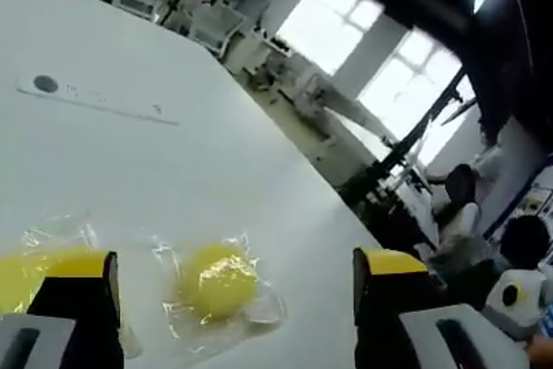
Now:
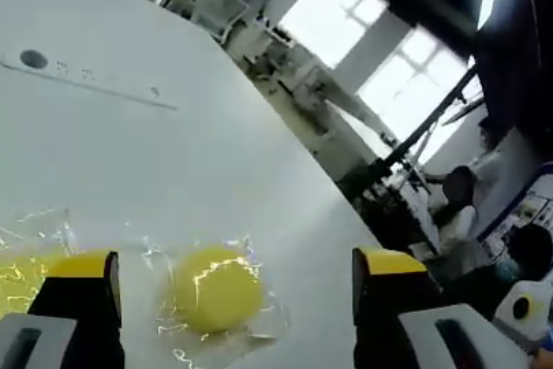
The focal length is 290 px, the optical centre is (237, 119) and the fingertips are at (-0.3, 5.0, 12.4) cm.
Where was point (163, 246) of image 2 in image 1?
[171, 243]
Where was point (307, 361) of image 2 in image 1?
[304, 347]
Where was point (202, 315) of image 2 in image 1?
[205, 304]
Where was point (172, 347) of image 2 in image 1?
[179, 331]
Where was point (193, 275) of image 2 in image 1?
[197, 270]
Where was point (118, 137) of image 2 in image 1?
[126, 151]
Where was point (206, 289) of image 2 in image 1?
[208, 282]
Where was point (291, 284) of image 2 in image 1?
[287, 276]
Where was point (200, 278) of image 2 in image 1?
[202, 273]
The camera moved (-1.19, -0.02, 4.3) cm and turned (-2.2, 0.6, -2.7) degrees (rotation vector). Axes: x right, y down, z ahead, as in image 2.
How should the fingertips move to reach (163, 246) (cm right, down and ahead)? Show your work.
In image 1: (171, 243)
Lens distortion: noticeable, but triangulation still works here
Without the rotation = (171, 243) rotated by (2.2, -0.6, 2.7) degrees = (163, 227)
Parallax in y = 227 - 246 = -19 px
Pixels from centre = 227 - 119 = 108 px
Depth = (focal length * move down - pixels from centre * move ahead) / parallax = (290 * (-0.02) - 108 * 4.3) / (-19) = (-5.8 - 464.4) / (-19) = -470.2 / (-19) = 24.7 cm
Right of the camera ≈ -6.9 cm
Down from the camera ≈ 11.8 cm
From the fingertips = (right, down, depth) - fingertips = (-6.9, 11.8, 24.7) - (-0.3, 5.0, 12.4) = (-6.6, 6.8, 12.3) cm
Between the fingers? no
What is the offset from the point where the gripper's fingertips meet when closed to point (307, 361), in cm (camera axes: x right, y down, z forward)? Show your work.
In image 1: (304, 347)
Lens distortion: too large to triangulate
Depth ≈ 22.8 cm
Right of the camera ≈ 7.8 cm
Down from the camera ≈ 26.5 cm
From the fingertips = (right, down, depth) - fingertips = (7.8, 26.5, 22.8) - (-0.3, 5.0, 12.4) = (8.1, 21.5, 10.4) cm
Between the fingers? no
